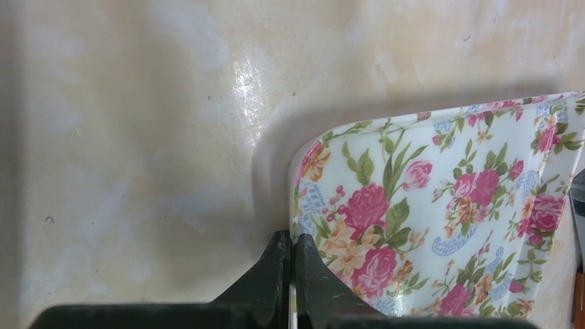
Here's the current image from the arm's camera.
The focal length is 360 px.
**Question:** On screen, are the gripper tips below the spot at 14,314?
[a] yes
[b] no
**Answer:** b

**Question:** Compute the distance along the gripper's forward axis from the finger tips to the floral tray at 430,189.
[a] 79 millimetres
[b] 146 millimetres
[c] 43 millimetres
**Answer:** c

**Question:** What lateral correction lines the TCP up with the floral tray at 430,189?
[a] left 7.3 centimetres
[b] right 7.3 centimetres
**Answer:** b

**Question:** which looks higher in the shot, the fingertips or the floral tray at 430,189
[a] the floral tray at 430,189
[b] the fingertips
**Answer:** a

